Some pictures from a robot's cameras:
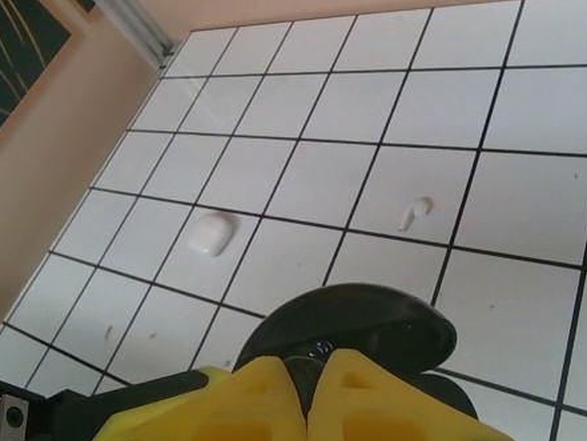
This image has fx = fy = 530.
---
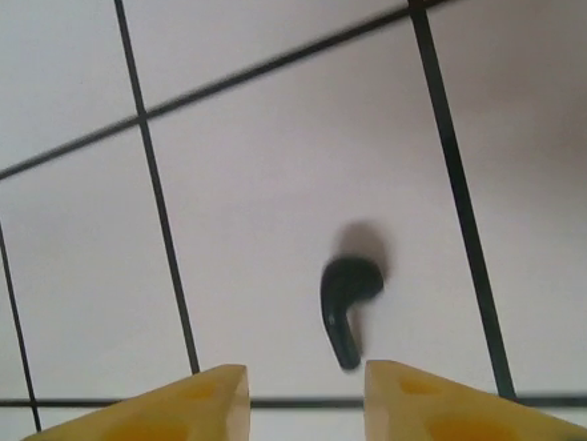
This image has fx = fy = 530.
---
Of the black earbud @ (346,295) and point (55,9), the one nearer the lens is the black earbud @ (346,295).
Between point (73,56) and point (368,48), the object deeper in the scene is point (73,56).
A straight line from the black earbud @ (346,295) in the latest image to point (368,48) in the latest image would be 2.6 in long.
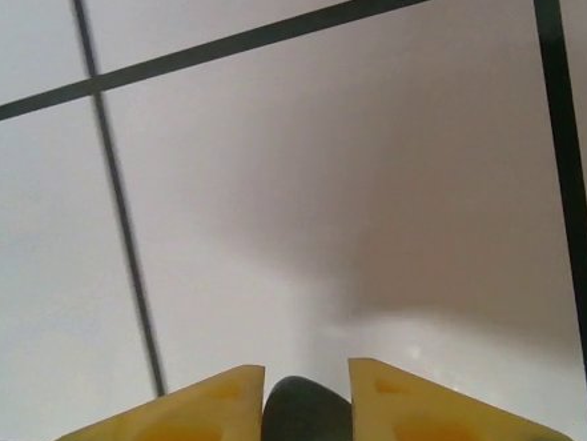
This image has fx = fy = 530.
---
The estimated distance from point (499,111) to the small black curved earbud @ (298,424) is 2.6 in.
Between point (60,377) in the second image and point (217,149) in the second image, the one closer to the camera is point (217,149) in the second image.
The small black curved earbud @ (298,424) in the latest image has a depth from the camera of 3.8 in.
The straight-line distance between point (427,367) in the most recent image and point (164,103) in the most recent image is 3.2 in.
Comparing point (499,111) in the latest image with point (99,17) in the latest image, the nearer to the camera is point (499,111) in the latest image.
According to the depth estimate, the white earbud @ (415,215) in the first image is 18.4 in from the camera.
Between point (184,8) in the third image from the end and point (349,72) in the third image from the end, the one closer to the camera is point (349,72) in the third image from the end.
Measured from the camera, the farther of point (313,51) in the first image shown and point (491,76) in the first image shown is point (313,51) in the first image shown.
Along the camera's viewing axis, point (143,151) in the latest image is 4.9 in out.
